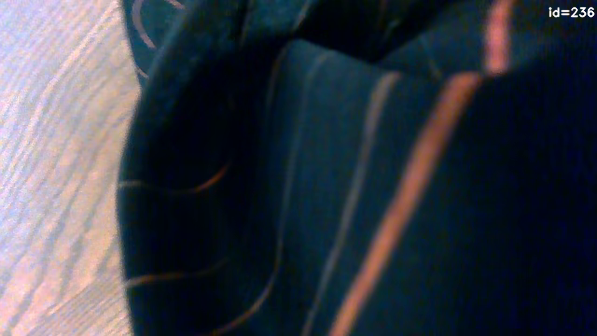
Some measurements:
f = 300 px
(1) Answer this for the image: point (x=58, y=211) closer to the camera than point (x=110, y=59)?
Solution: No.
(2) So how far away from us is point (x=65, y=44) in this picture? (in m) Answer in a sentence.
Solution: The image puts point (x=65, y=44) at a depth of 0.188 m.
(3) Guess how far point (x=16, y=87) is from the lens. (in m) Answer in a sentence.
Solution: Point (x=16, y=87) is at a depth of 0.205 m.
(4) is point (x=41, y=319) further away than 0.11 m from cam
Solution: Yes.
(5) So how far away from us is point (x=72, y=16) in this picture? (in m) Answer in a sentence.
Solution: Along the camera's viewing axis, point (x=72, y=16) is 0.184 m out.
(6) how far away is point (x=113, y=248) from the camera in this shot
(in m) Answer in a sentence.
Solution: The estimated depth of point (x=113, y=248) from the camera is 0.199 m.
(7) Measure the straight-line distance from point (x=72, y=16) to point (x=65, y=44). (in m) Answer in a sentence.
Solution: The actual distance between point (x=72, y=16) and point (x=65, y=44) is close to 0.018 m.
